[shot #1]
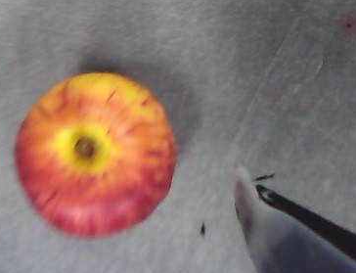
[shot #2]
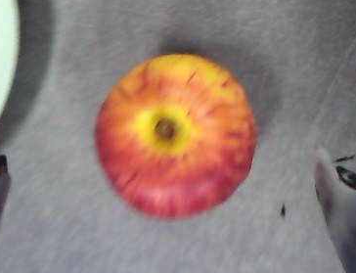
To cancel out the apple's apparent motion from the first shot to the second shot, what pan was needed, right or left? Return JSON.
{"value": "right"}

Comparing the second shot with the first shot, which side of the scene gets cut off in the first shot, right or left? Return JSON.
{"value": "left"}

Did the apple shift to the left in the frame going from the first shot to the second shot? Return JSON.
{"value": "no"}

